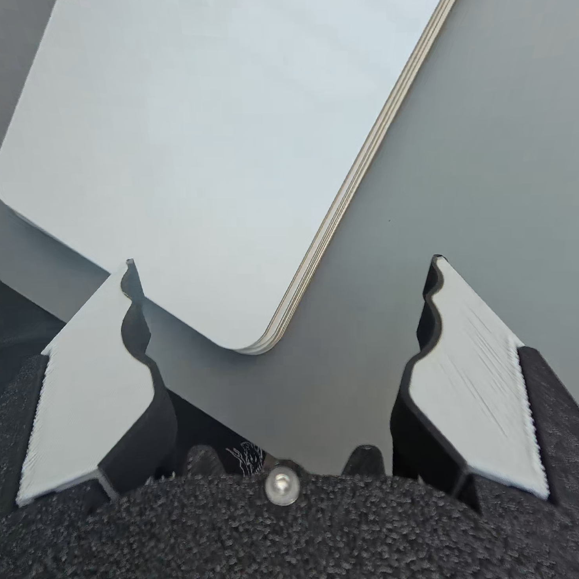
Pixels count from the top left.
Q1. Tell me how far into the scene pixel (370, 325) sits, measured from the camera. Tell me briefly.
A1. 18.4 centimeters from the camera.

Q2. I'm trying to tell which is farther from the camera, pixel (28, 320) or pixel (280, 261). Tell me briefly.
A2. Pixel (28, 320) is further.

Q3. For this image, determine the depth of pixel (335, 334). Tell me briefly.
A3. 19.0 centimeters or so.

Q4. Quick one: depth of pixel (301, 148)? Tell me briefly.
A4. Close to 16.1 centimeters.

